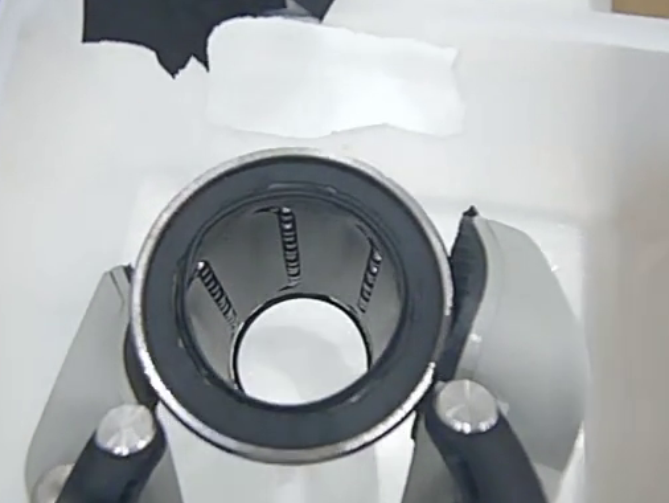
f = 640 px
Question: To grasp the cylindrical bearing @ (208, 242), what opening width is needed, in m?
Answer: 0.052 m.

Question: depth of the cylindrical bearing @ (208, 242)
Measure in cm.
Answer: 11.1 cm.

